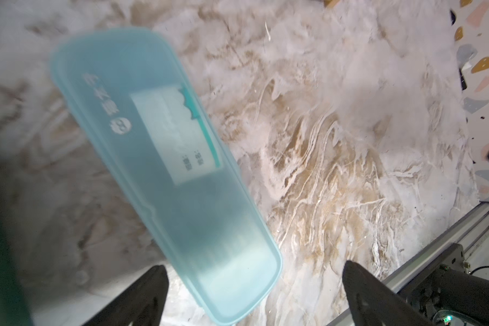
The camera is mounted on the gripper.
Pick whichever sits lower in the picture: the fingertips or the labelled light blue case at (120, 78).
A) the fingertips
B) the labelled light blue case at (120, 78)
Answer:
A) the fingertips
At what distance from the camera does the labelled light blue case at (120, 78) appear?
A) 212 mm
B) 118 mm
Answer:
B) 118 mm
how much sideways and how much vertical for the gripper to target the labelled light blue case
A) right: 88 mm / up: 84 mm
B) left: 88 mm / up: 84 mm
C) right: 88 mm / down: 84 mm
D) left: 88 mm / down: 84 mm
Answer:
B) left: 88 mm / up: 84 mm
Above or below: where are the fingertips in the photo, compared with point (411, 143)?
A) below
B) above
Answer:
A) below
